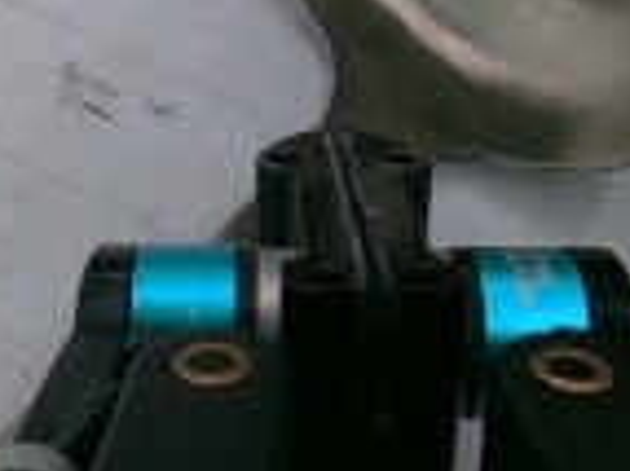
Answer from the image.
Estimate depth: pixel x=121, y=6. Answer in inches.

4.8

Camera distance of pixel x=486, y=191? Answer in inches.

4.4

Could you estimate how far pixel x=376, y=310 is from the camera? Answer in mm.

70

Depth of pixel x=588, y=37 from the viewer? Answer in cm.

10.1

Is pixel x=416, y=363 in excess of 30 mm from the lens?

Yes

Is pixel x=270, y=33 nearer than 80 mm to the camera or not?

No

